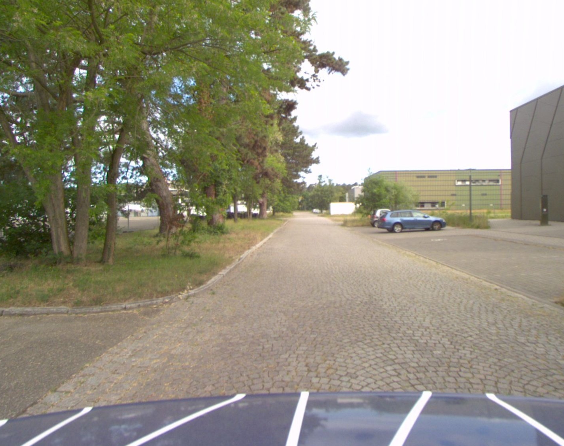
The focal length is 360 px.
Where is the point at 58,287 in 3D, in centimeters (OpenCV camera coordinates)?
(-437, 126, 752)

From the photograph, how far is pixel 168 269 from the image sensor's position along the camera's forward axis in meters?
9.16

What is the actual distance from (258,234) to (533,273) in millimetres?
14912

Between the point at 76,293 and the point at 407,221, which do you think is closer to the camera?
the point at 76,293

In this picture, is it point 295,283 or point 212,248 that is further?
point 212,248

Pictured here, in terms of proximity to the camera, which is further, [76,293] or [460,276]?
[460,276]

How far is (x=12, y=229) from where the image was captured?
956 centimetres

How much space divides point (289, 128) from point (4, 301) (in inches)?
1396

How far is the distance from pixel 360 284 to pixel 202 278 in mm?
3639

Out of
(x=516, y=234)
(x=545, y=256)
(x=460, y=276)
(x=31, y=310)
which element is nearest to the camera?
(x=31, y=310)

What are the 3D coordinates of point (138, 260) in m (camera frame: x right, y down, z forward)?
(-4.36, 1.14, 11.60)

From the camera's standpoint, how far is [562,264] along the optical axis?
1002cm

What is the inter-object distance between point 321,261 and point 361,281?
11.3ft

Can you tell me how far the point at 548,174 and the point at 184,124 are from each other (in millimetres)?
30229

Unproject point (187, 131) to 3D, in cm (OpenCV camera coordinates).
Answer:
(-165, -165, 658)

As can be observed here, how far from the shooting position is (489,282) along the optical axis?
8283 millimetres

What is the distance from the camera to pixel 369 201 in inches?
1354

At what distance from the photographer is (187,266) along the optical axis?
9451 millimetres

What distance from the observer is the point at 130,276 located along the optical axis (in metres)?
8.59

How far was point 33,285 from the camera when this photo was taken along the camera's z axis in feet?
24.2

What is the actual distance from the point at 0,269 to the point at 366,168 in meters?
30.9

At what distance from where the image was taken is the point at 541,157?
27392 mm

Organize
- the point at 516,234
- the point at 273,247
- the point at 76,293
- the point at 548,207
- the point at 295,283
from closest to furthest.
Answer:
the point at 76,293 → the point at 295,283 → the point at 273,247 → the point at 516,234 → the point at 548,207
